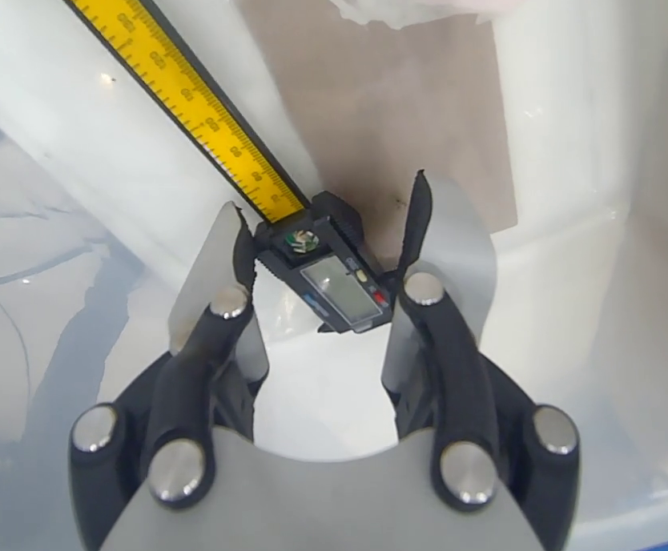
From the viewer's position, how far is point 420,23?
8.7cm

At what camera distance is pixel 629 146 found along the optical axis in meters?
0.118

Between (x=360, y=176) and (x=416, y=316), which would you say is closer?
(x=416, y=316)

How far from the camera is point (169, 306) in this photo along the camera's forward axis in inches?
6.13

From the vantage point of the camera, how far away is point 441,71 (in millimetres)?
96

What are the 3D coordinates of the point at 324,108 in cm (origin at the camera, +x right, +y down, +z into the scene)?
(-0.2, -4.7, 10.2)

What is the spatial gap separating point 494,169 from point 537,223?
0.037 m

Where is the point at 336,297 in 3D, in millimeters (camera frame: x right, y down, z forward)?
(1, 7, 135)

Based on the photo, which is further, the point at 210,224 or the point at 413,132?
the point at 210,224

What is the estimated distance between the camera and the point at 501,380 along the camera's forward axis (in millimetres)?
82

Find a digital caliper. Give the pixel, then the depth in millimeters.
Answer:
[332, 277], 127 millimeters

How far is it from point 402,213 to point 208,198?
0.066m

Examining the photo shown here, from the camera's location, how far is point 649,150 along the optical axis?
11.2cm

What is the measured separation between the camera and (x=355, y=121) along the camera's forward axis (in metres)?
0.106

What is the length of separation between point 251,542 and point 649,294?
154 millimetres

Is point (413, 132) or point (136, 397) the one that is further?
point (413, 132)

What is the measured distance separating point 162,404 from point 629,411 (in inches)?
5.69

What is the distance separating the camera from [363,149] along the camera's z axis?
113 mm
